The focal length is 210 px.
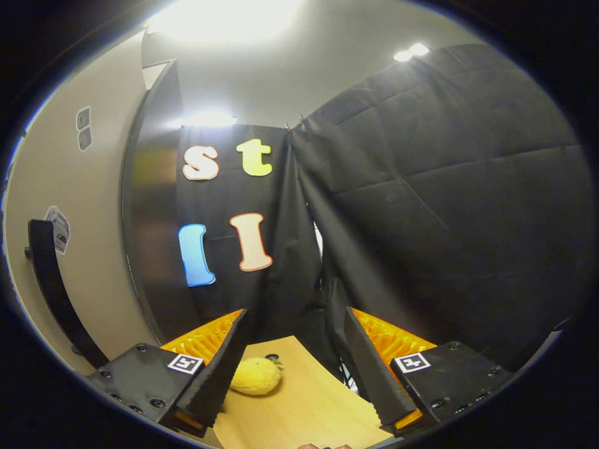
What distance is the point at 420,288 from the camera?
21.11 inches

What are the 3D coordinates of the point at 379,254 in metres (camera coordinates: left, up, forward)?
(-0.293, -0.125, 0.682)

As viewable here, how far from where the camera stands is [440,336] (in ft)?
1.475

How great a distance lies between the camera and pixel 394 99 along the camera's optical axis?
1.750 feet

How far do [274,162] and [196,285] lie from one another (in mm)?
845

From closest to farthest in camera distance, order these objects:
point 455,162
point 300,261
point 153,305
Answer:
point 153,305 < point 455,162 < point 300,261

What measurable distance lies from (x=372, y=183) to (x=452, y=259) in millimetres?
406

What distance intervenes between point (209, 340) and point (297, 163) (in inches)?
44.18

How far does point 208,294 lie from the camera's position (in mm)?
742

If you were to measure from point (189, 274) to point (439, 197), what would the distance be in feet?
3.038

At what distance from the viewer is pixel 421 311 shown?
1.747 ft

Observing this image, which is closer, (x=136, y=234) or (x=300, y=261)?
(x=136, y=234)

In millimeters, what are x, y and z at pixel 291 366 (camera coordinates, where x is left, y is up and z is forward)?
(28, -581, 542)

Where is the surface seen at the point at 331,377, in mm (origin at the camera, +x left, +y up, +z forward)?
(-104, -558, 453)

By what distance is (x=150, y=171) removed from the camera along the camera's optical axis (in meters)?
0.300

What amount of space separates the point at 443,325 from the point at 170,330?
765 millimetres

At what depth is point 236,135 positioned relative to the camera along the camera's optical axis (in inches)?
39.86

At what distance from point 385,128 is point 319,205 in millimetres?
501

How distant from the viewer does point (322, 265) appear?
954 mm

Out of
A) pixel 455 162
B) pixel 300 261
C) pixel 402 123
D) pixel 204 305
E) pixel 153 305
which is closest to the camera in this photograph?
pixel 153 305

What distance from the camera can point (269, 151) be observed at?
1.108m

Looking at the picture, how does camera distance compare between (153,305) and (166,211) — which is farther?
(166,211)

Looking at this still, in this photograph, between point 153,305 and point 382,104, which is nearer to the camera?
point 153,305
